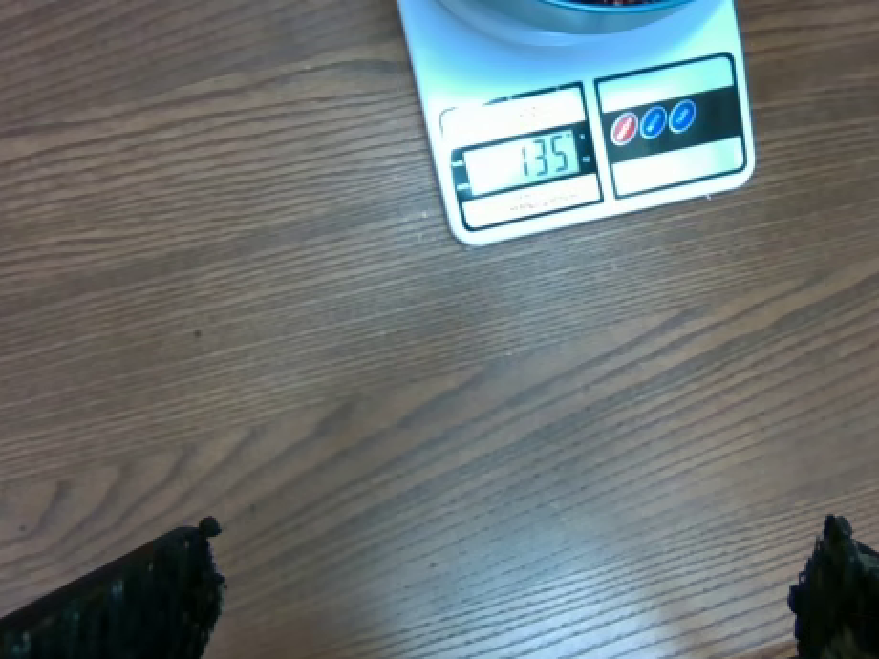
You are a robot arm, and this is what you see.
fingertips to the scale display at (539,159) along approach axis (centimetres): 23
the scale display at (539,159) vertical alignment error from the gripper's centerline, hand camera (centimetres; count up as positive): 2
the scale display at (539,159) offset from gripper (L/R) (centimetres; positive means right): 1
